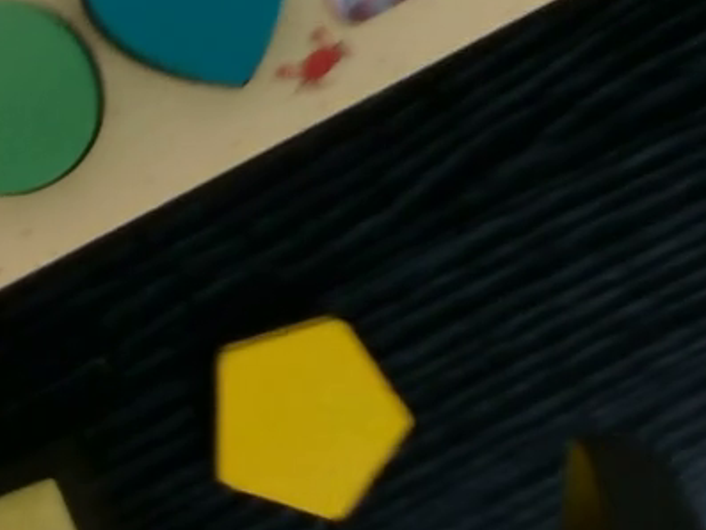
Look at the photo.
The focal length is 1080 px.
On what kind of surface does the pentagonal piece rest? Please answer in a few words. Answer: A dark, ridged surface
Taking depth into account, what's the distance between the surface at (x=520, y=180) and the small flat yellow pentagon located at (x=308, y=415)? Use meters. A rough figure will do. Answer: That's roughly 0.06 m.
depth from camera for the surface at (x=472, y=189)
Use meters. A rough figure will do. Answer: The surface at (x=472, y=189) sits about 0.22 m away.
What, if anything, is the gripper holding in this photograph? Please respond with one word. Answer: Nothing
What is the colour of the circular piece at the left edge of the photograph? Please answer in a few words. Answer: Green
